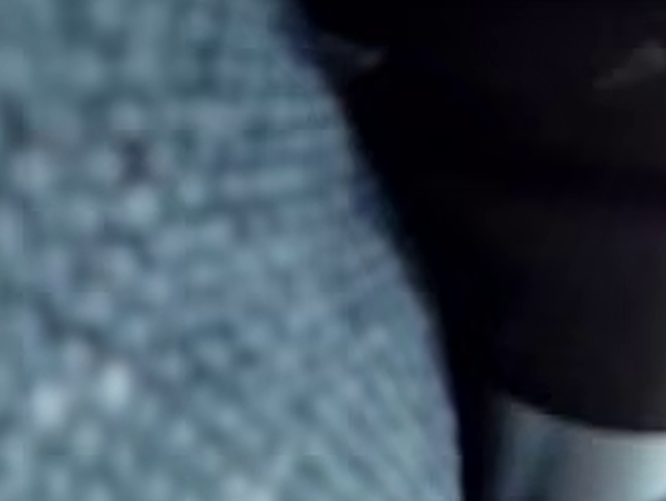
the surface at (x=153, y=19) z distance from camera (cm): 7.0
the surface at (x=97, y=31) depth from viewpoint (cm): 6.6
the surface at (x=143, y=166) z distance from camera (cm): 7.1
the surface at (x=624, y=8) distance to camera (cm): 7.8
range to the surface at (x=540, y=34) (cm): 8.2
